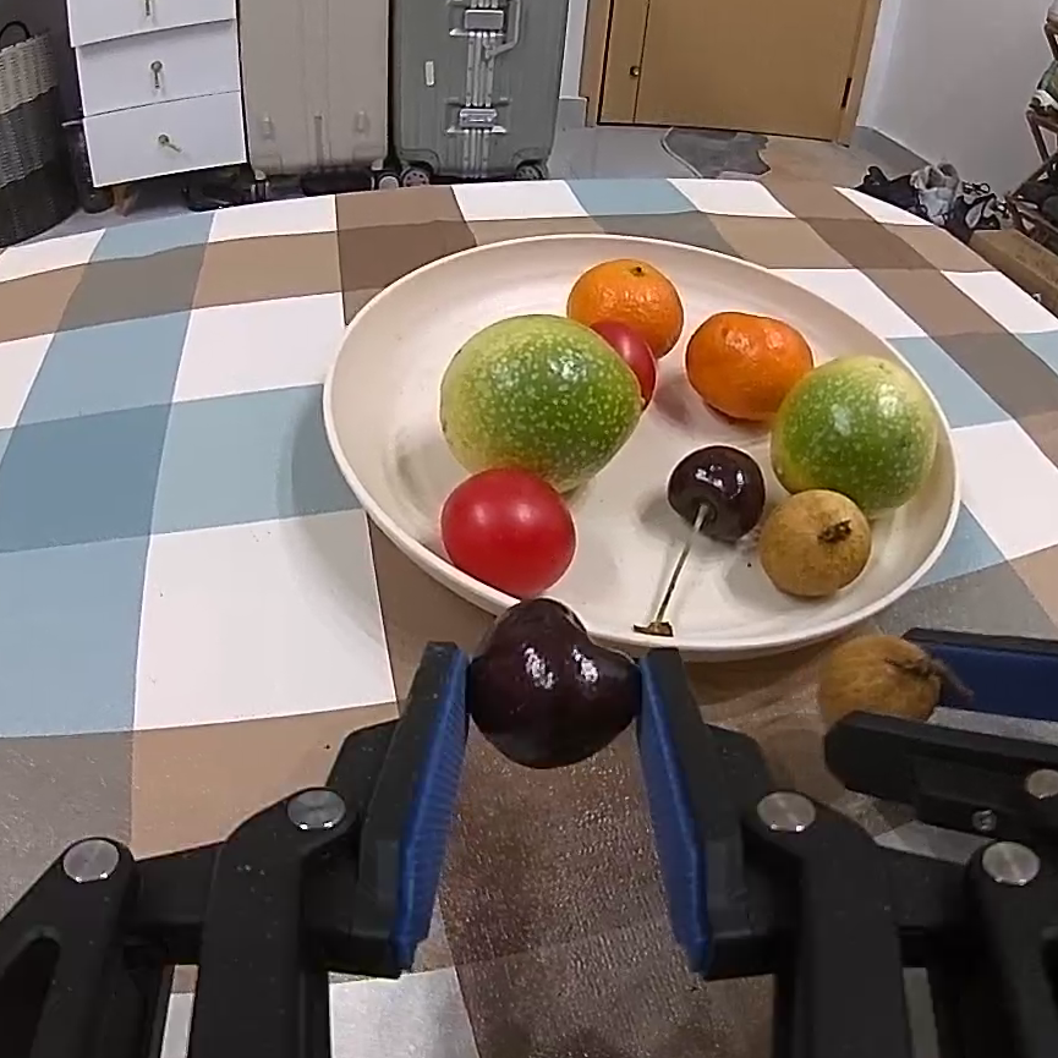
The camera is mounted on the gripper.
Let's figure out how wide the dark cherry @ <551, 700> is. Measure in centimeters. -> About 2.6 centimeters
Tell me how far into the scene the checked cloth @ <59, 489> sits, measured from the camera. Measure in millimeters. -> About 204 millimeters
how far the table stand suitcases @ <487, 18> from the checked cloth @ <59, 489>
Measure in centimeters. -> About 136.5 centimeters
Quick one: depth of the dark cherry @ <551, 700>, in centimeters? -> About 11.1 centimeters
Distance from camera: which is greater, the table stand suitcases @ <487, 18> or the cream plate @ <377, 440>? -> The table stand suitcases
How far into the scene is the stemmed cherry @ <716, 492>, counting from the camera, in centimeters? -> About 19.6 centimeters
